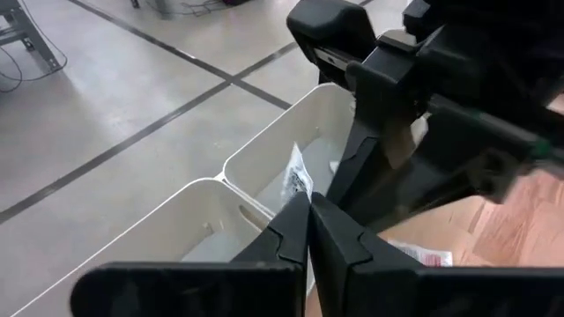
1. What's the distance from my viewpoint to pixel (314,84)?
Approx. 2066 mm
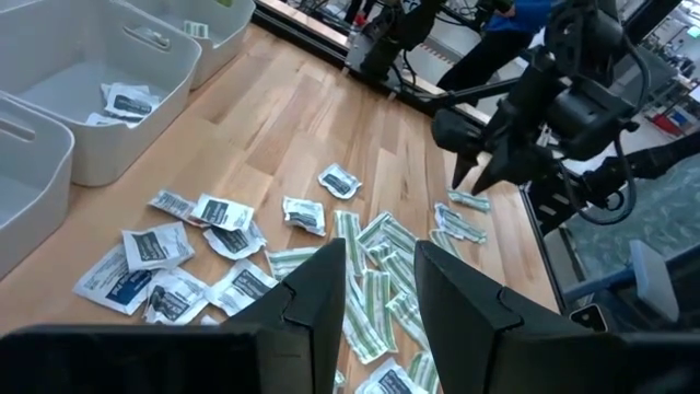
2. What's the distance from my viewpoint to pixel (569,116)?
Approx. 391 mm
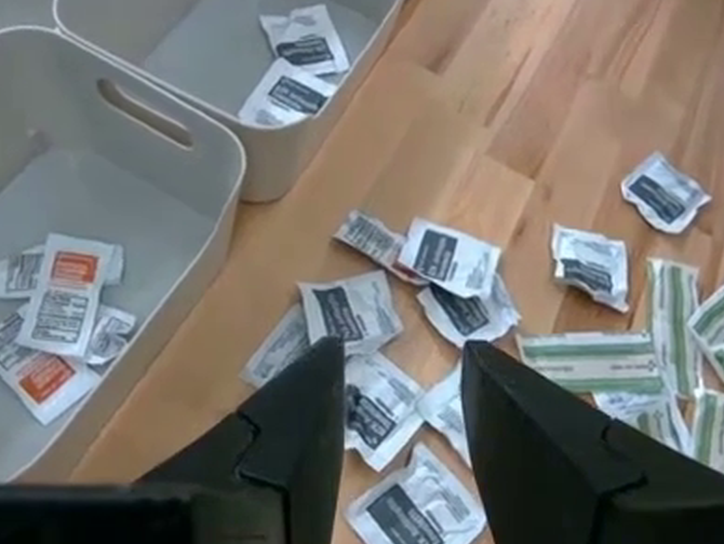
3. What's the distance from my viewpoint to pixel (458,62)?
Approx. 432 mm
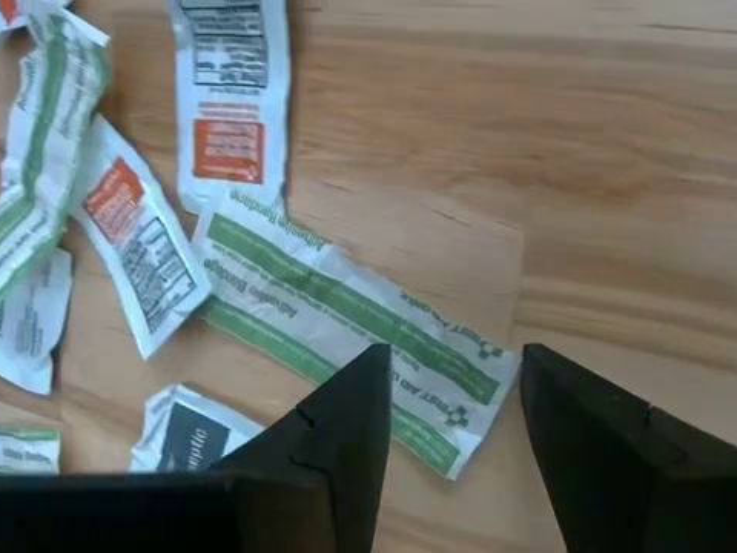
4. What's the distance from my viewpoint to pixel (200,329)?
Approx. 124 mm
